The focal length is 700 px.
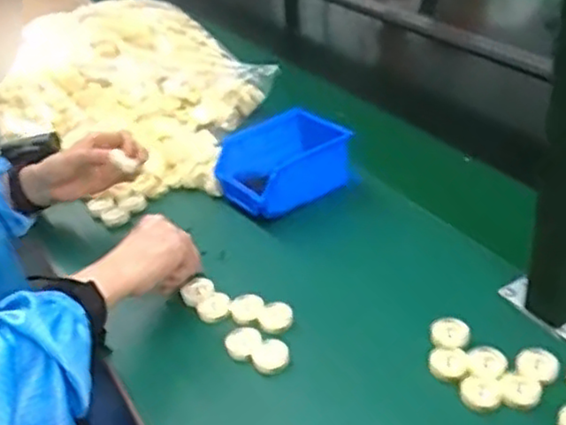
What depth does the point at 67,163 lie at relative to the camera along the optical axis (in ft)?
2.647

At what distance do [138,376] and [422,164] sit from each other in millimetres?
488

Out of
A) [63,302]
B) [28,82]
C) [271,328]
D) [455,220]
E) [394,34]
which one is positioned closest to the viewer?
[63,302]

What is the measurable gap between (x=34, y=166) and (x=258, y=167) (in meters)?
0.268

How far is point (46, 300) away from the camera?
0.567m

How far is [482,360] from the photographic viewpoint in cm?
58.7

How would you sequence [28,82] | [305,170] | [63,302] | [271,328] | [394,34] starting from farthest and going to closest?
[394,34] → [28,82] → [305,170] → [271,328] → [63,302]

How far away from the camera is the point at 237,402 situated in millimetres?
623

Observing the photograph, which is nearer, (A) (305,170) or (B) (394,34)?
(A) (305,170)

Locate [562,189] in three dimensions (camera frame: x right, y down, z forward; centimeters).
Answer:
(22.8, -1.8, 56.6)

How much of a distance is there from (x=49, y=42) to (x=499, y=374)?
0.820 metres

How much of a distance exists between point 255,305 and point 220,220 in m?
0.177

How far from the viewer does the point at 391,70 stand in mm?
2621

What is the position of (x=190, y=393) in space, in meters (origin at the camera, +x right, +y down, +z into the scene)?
(-0.085, 0.166, 0.637)

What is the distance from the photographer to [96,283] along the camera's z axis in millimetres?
608

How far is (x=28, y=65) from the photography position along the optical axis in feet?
3.385

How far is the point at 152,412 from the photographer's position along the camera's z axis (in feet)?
2.080

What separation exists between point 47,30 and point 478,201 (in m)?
0.705

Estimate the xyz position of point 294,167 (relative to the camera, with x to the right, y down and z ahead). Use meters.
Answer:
(0.014, -0.051, 0.803)

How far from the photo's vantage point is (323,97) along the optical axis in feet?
3.311

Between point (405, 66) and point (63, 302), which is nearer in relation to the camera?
point (63, 302)

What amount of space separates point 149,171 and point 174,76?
0.218 meters

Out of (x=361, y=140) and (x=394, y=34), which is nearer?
(x=361, y=140)
